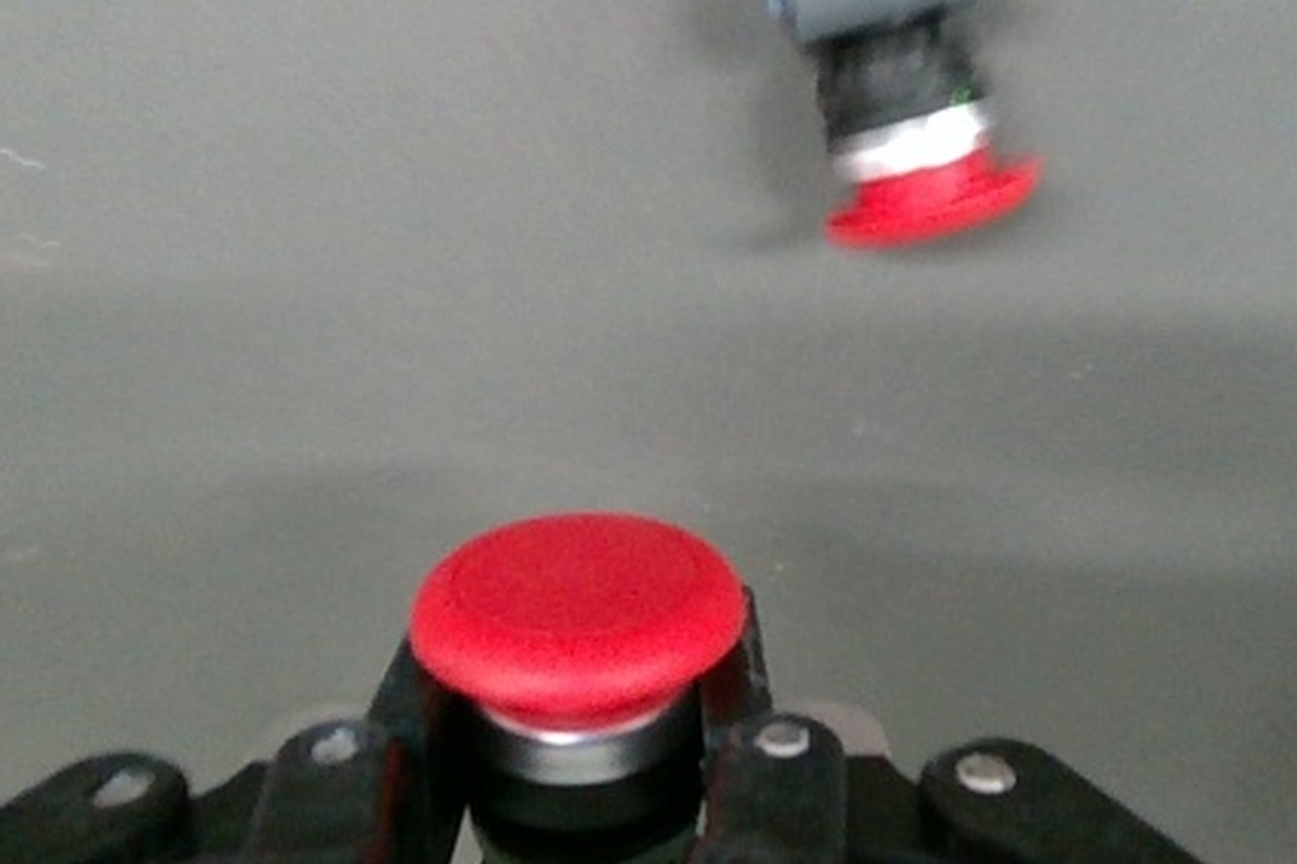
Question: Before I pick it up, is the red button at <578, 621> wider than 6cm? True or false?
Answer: false

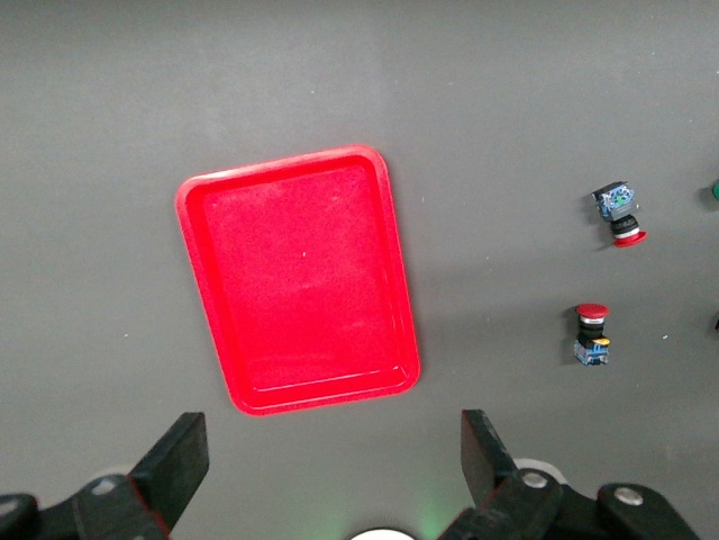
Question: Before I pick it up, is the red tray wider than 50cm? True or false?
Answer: false

